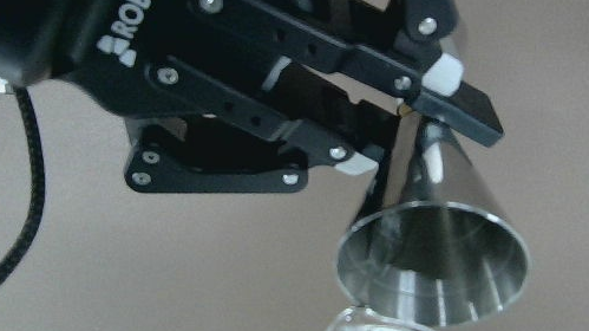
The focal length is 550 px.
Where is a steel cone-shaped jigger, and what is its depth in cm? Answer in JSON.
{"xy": [430, 254], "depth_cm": 15.8}
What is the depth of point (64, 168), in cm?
44.2
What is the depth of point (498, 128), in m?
0.18
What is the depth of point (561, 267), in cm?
38.0
